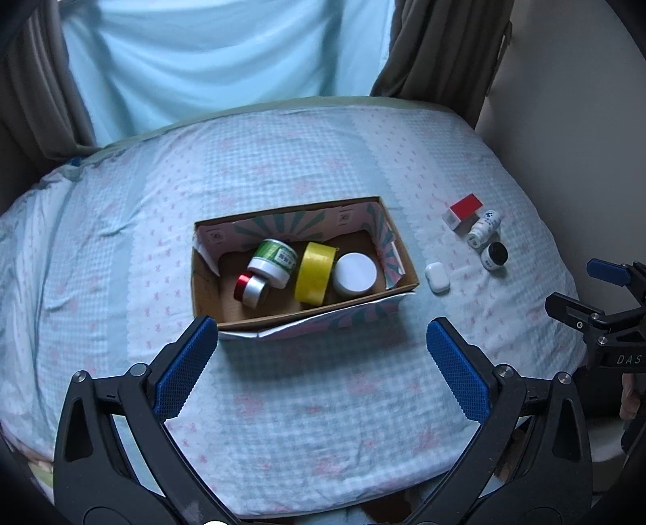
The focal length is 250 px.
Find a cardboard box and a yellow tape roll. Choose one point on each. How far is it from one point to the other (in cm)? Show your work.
Cardboard box: pixel (353, 225), depth ≈ 44.7 cm
Yellow tape roll: pixel (315, 270), depth ≈ 33.9 cm
Gap across the image ≈ 9.7 cm
Depth gap = 44.7 - 33.9 = 10.8 cm
Distance = sqrt(gap across the image^2 + depth gap^2) = sqrt(9.7^2 + 10.8^2) = 14.5 cm
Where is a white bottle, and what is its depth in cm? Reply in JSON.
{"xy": [487, 223], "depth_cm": 46.0}
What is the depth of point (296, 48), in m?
0.708
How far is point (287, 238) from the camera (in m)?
0.434
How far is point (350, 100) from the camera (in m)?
0.716
